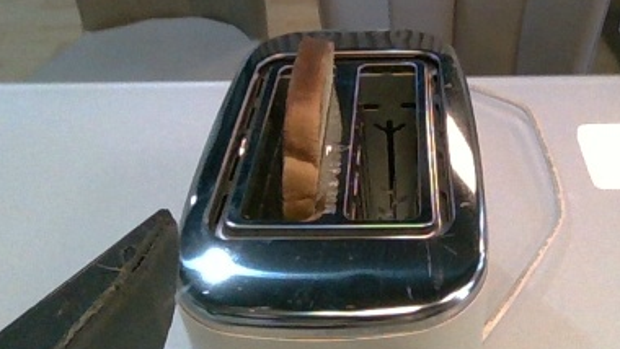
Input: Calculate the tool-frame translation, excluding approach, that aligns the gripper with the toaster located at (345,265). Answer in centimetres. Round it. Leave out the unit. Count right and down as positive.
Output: (-3, 14)
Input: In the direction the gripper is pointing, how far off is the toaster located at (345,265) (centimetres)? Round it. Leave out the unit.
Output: 14
